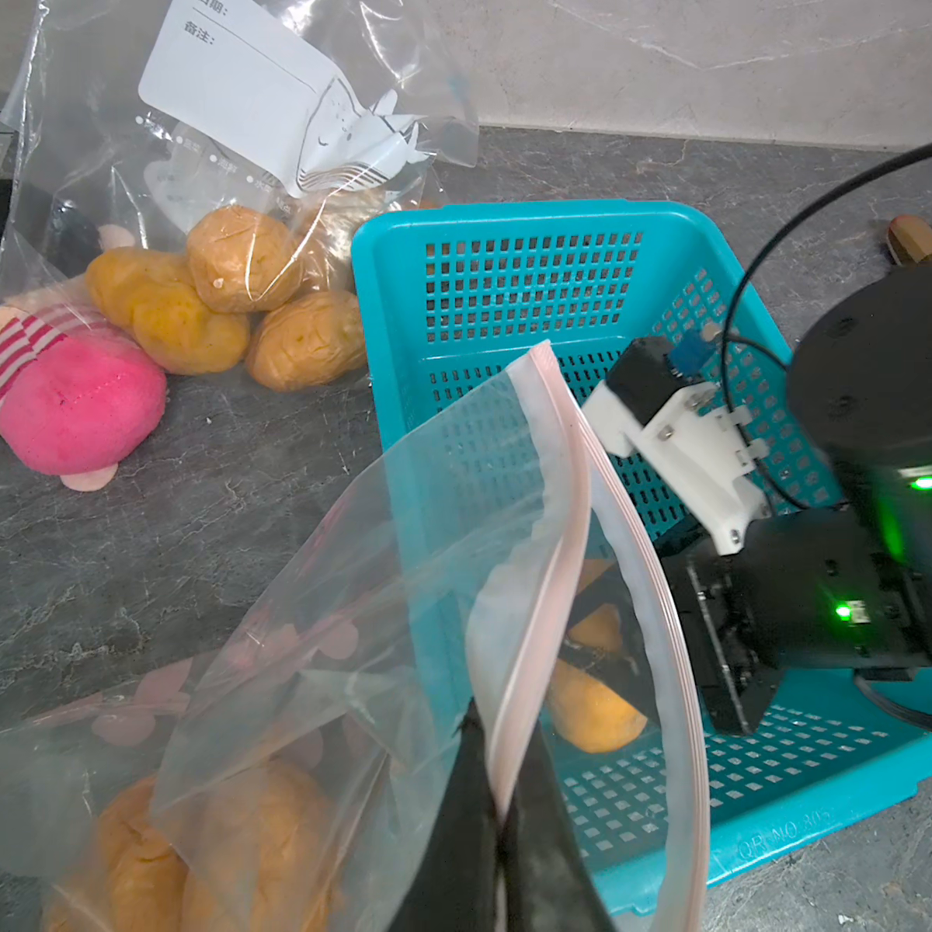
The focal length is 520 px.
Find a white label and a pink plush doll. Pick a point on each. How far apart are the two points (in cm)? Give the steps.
White label: pixel (233, 75), depth ≈ 27.0 cm
Pink plush doll: pixel (67, 393), depth ≈ 29.2 cm
Difference across the image ≈ 18.5 cm
Depth difference = 29.2 − 27.0 = 2.2 cm
Straight-line distance = √(difference across the image² + depth difference²) = √(18.5² + 2.2²) = 18.6 cm
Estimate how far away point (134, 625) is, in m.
0.298
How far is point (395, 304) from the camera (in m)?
0.358
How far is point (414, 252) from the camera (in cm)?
34.3
